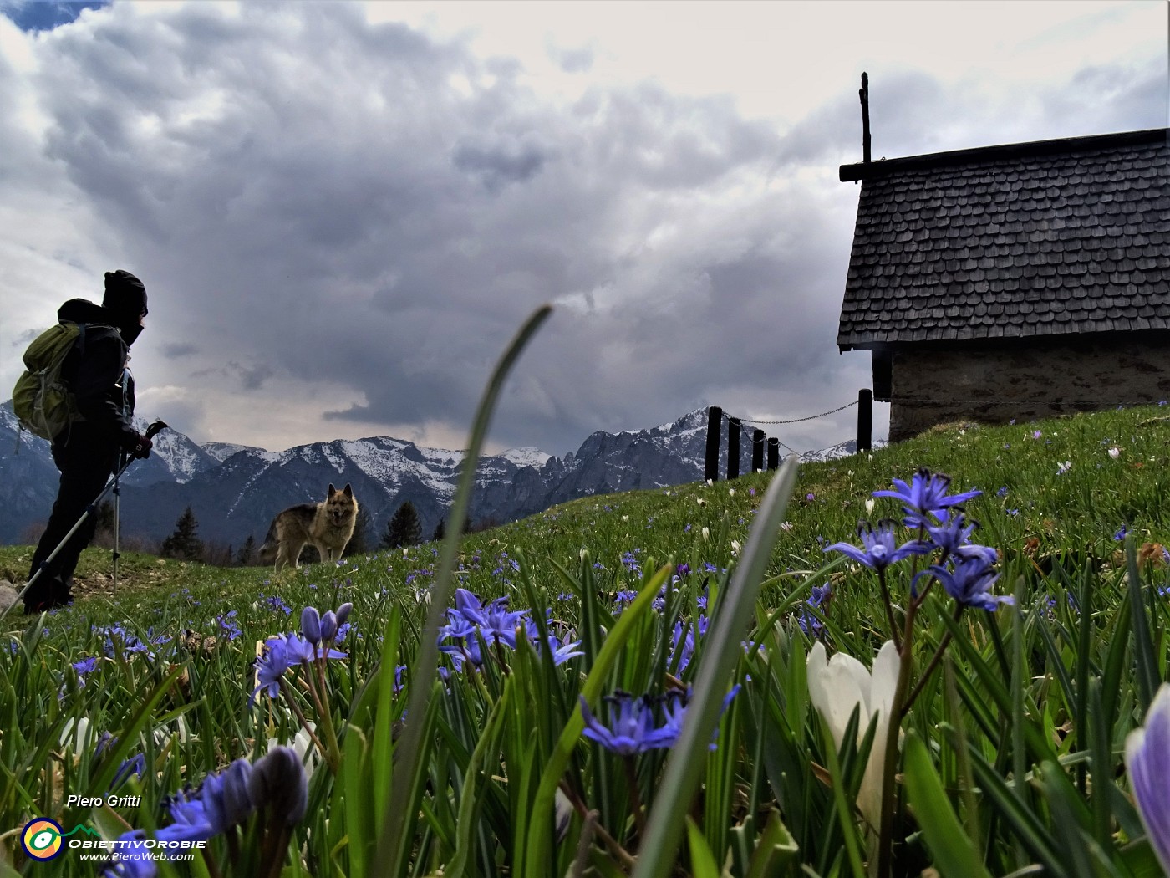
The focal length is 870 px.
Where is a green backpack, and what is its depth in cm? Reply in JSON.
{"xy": [47, 382], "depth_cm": 427.3}
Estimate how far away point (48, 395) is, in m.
4.261
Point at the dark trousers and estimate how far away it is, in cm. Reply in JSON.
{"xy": [69, 506], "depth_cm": 429.3}
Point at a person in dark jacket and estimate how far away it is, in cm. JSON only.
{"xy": [93, 430], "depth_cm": 438.3}
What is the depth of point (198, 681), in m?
1.490
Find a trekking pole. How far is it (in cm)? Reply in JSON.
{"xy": [117, 521], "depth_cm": 392.5}
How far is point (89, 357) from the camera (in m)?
4.270
